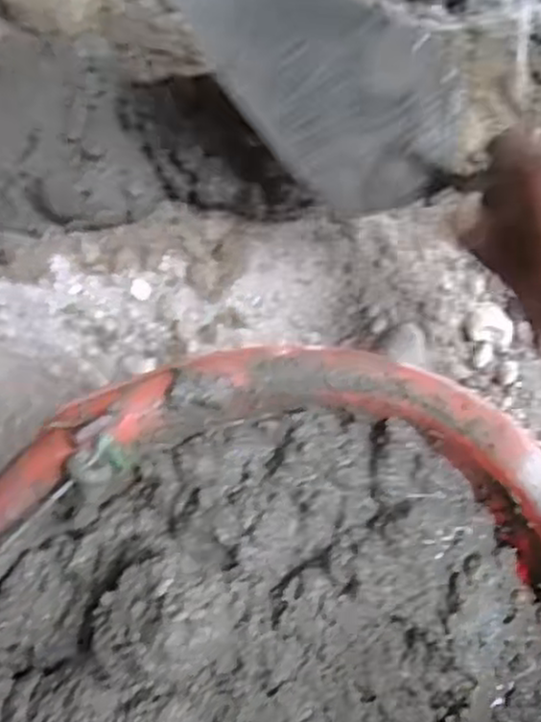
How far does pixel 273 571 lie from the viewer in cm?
30.0

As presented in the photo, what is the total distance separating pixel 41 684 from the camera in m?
0.283

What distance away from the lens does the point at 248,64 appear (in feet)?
1.312

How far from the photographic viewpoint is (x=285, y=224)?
0.491 meters

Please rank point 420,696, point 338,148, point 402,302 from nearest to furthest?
point 420,696
point 338,148
point 402,302

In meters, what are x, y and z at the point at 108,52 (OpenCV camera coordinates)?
(-0.097, -0.191, 0.523)

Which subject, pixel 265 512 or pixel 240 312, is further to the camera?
pixel 240 312

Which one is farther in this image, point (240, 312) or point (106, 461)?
point (240, 312)

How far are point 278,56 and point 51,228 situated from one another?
0.182 metres

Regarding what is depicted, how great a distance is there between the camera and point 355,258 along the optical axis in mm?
492

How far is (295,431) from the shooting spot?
316 millimetres

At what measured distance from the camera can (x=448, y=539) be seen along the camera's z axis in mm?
305

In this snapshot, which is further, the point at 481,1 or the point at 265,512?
the point at 481,1

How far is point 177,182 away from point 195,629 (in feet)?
0.978

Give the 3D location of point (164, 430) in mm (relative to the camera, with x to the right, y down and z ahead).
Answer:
(-41, 30, 307)

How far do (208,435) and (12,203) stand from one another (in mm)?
237

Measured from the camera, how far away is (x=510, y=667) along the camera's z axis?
0.291 m

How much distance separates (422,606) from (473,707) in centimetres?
4.6

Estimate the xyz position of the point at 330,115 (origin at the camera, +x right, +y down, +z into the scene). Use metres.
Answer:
(0.033, -0.122, 0.398)

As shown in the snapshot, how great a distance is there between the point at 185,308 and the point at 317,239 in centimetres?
9.5

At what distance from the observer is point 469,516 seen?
31.1 centimetres

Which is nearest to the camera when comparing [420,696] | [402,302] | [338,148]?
[420,696]

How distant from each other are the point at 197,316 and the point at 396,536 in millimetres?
230
